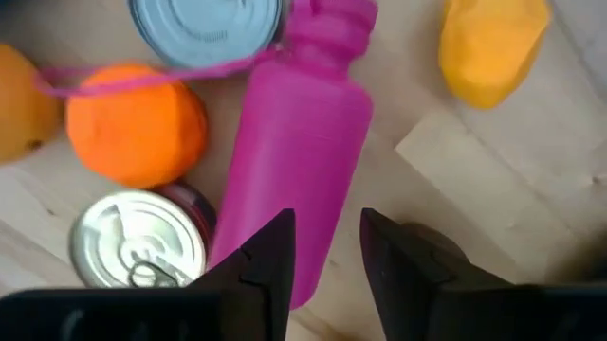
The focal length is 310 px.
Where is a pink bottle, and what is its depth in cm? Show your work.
Location: (303, 133)
Edges: (238, 130), (357, 161)
Size in the image = sqrt((357 - 238)^2 + (161 - 130)^2) = 123 px
Real size ≈ 6.6 cm
Distance = focal length * real size / size in the image = 310 * 6.6 / 123 = 16.6 cm
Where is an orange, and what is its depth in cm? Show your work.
Location: (137, 123)
Edges: (131, 90), (145, 188)
Size in the image = sqrt((145 - 131)^2 + (188 - 90)^2) = 99 px
Real size ≈ 5.4 cm
Distance = focal length * real size / size in the image = 310 * 5.4 / 99 = 16.9 cm
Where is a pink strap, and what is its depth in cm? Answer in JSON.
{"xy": [95, 77], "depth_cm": 16.2}
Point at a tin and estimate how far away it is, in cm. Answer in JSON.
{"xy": [137, 241], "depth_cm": 19.4}
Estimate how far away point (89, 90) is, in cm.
15.9
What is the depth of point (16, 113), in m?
0.167
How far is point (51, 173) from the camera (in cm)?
22.7
